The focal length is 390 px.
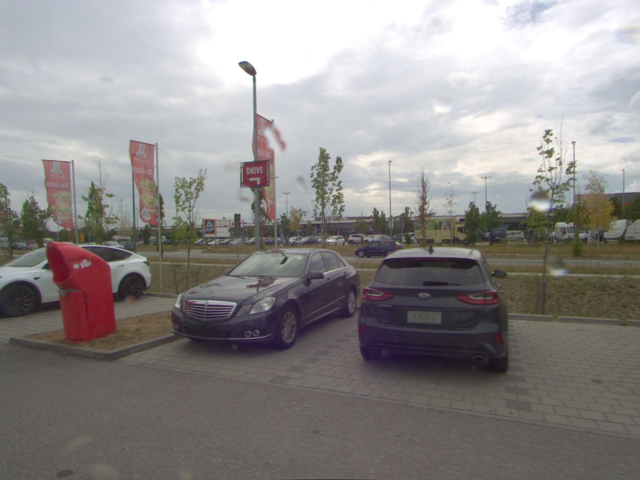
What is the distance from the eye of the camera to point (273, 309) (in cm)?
548

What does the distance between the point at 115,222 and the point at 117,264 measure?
40.9 ft

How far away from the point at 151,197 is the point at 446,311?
740 inches

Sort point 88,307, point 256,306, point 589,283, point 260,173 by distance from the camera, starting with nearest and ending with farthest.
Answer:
point 256,306, point 88,307, point 260,173, point 589,283

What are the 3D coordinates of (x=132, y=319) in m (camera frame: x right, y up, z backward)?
(-3.79, -1.55, -8.01)

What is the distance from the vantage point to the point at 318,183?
14250 mm

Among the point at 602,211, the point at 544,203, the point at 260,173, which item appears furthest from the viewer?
the point at 602,211

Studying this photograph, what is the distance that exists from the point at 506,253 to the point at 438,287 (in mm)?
36173

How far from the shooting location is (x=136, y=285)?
1172cm

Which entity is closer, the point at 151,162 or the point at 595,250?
the point at 151,162

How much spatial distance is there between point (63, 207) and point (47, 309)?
16.7 m

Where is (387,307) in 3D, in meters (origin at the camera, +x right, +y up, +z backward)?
(0.78, -0.75, -4.46)

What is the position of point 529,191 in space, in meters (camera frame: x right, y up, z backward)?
(6.31, 1.41, -11.76)

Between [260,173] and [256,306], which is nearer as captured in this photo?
[256,306]

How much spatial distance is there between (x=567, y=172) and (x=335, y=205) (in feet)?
22.4

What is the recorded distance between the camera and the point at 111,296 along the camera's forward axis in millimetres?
6363

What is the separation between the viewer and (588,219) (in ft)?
98.5

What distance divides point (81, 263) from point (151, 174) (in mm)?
15400

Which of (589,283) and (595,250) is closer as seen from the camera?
(589,283)

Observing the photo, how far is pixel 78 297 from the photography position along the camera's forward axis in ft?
19.4

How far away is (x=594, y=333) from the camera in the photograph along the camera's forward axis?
663cm

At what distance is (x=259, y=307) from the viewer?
552 cm

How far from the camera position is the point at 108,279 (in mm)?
6333
